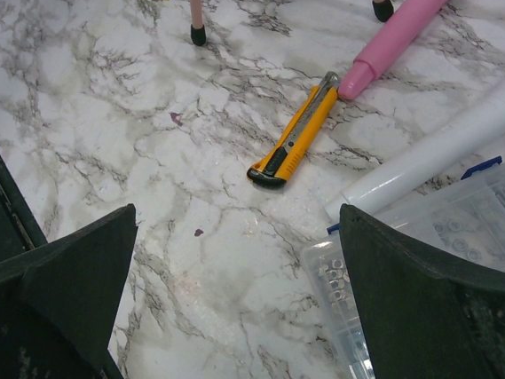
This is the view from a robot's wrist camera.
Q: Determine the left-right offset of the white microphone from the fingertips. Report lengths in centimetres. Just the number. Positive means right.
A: 21.6
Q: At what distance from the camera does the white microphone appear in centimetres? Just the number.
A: 28.2
